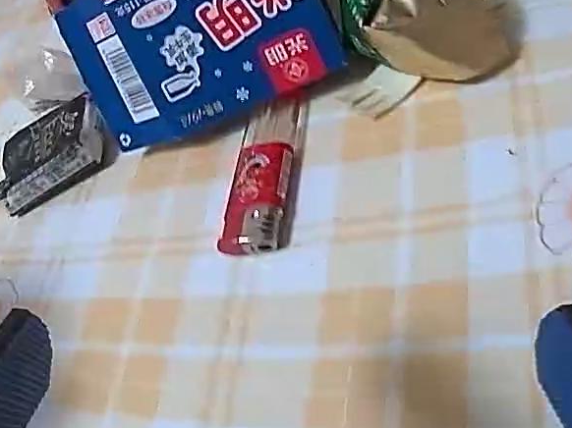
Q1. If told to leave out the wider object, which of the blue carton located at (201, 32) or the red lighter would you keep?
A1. the red lighter

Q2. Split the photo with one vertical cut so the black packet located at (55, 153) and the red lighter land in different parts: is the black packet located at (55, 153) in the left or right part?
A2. left

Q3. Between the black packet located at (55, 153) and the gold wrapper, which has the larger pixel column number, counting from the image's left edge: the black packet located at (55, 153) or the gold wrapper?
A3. the gold wrapper

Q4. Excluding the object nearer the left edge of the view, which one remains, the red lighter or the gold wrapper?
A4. the gold wrapper

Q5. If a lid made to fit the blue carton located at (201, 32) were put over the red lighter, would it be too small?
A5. no

